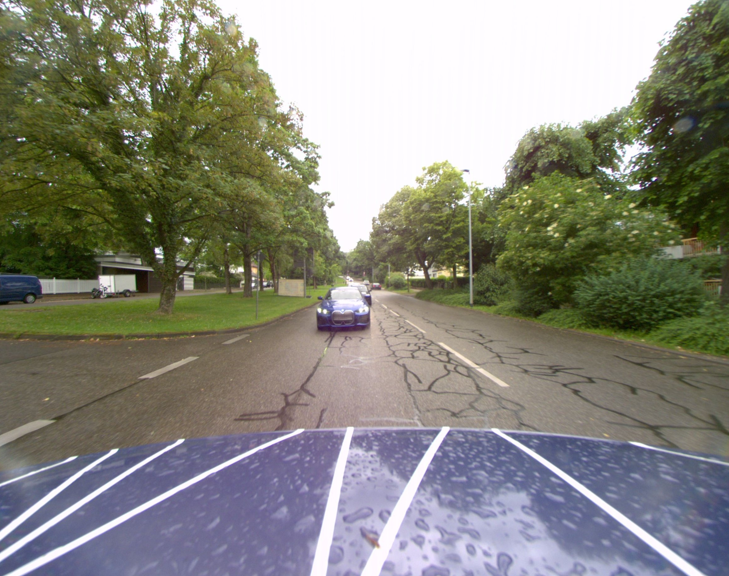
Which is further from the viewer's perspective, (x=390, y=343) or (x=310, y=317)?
(x=310, y=317)

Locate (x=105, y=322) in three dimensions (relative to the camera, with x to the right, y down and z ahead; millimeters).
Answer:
(-9696, 1285, 10167)

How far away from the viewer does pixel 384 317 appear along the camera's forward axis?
13475mm

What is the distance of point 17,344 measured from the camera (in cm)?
705

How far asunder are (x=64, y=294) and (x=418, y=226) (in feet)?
104

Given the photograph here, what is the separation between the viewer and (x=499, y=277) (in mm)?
17634

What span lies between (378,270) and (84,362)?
70742 millimetres

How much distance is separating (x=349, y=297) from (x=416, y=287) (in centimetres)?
4000

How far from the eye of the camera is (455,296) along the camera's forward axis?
21.1m

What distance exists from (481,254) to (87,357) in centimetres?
2604

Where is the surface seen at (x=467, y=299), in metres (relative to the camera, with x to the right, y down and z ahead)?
(6.89, 0.78, 19.18)

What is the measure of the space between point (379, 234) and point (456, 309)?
51.8 feet

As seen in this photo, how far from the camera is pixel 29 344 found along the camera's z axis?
711cm

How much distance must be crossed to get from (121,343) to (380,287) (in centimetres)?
4494

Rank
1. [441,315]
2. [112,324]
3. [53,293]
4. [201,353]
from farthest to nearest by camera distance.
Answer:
[53,293]
[441,315]
[112,324]
[201,353]

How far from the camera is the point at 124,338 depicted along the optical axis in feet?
25.3

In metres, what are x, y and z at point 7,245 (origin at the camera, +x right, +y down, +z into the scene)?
(-28.68, -3.44, 21.47)

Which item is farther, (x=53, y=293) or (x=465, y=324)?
(x=53, y=293)

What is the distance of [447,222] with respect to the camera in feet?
76.8

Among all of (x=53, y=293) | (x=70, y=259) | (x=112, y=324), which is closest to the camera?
(x=112, y=324)

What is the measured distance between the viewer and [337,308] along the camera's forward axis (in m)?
9.34

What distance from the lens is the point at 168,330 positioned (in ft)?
29.8

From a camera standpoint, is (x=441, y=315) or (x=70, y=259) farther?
(x=70, y=259)
